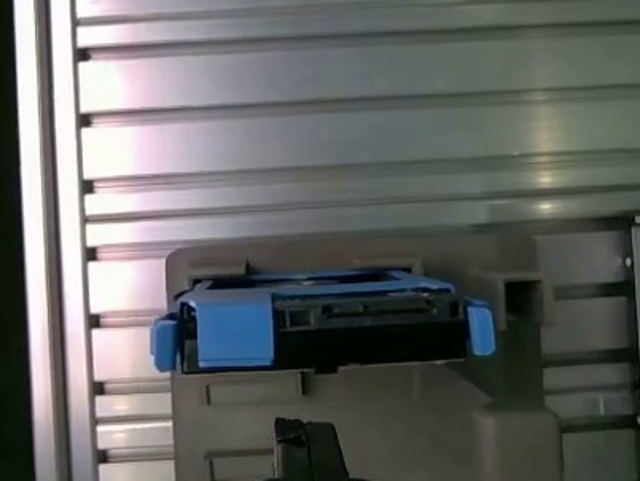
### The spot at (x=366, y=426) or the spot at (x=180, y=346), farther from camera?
the spot at (x=366, y=426)

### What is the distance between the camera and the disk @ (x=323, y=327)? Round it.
approximately 9 inches

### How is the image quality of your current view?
The image is a bit soft and grainy, with bright glare on the left side of the metal.

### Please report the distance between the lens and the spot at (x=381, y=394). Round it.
approximately 15 inches

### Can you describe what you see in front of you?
I see a black drive in a blue bracket resting on a grey-brown fixture, on top of a grooved silver metal surface, with the tip of a dark gripper at the bottom edge.

